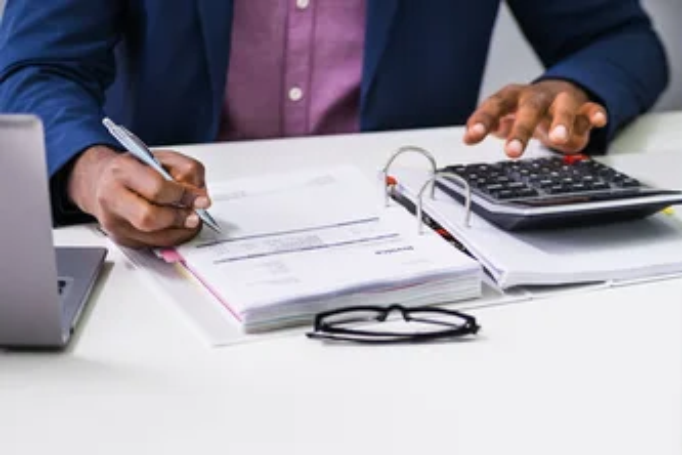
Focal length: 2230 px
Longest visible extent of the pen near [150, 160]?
13 cm
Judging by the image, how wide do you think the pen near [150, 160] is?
1 cm
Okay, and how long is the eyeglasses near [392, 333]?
13 cm
